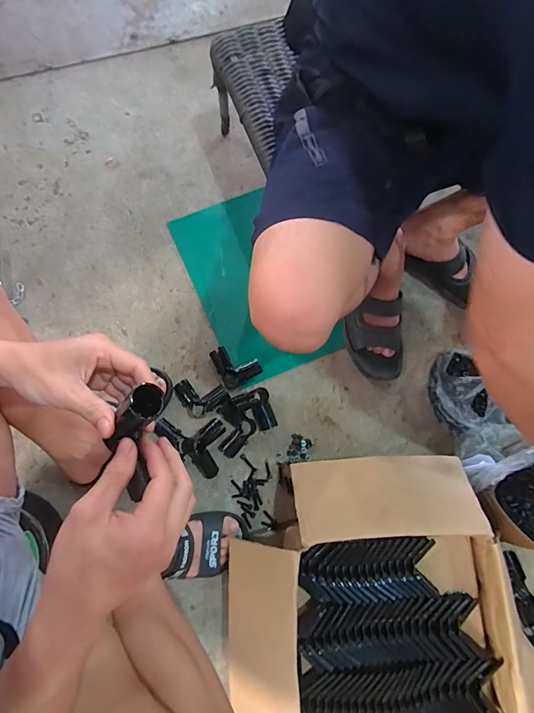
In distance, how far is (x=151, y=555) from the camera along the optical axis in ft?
0.857

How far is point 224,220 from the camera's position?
2.690 feet

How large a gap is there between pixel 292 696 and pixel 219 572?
0.198 meters

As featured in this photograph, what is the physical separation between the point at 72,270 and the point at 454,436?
33.54 inches

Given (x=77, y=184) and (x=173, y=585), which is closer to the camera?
(x=173, y=585)

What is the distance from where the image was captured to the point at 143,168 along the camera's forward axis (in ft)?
2.761

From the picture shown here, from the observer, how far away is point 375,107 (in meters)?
0.496

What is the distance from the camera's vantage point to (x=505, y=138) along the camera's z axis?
352 millimetres

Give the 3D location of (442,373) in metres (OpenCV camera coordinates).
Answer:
(0.335, 0.034, 0.766)

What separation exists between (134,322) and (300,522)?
49.9cm

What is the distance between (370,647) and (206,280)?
2.282ft

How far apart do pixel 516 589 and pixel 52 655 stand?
2.597ft

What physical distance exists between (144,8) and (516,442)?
128.4 cm

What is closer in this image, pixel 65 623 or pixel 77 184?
pixel 65 623

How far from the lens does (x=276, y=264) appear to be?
40.3 cm

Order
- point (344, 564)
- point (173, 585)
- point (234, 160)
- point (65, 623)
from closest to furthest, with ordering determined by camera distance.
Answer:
point (65, 623)
point (344, 564)
point (173, 585)
point (234, 160)

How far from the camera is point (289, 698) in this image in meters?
0.532

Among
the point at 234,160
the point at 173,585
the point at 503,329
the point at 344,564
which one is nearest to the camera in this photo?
the point at 503,329

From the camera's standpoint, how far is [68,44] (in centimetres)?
88.4

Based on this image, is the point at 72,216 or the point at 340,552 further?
the point at 72,216

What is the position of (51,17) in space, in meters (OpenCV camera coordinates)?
(-0.522, -0.813, 0.890)

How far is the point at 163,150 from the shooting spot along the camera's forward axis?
842 millimetres

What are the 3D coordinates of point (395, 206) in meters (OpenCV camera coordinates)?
(0.165, -0.197, 0.522)
